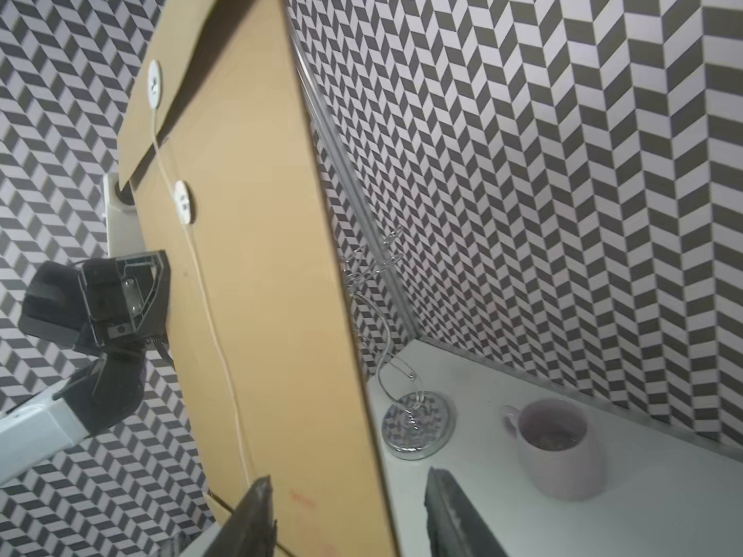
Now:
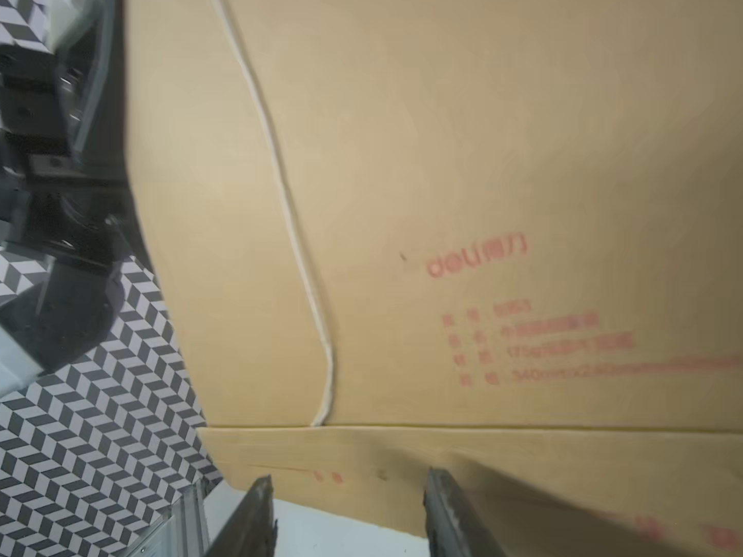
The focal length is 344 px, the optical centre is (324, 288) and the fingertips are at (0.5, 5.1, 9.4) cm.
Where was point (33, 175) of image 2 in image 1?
[108, 338]
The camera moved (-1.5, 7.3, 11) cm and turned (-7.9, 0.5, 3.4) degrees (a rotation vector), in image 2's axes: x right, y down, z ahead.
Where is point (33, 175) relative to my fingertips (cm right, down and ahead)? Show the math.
Same point in image 1: (108, 338)
Lens distortion: small, but non-square pixels can throw off triangulation
Depth by eye ≈ 17.4 cm
Right of the camera ≈ -14.9 cm
Down from the camera ≈ -5.4 cm
Offset = (right, down, depth) - fingertips = (-14.9, -5.4, 17.4) - (0.5, 5.1, 9.4) = (-15.4, -10.5, 8.0) cm
Between the fingers? no
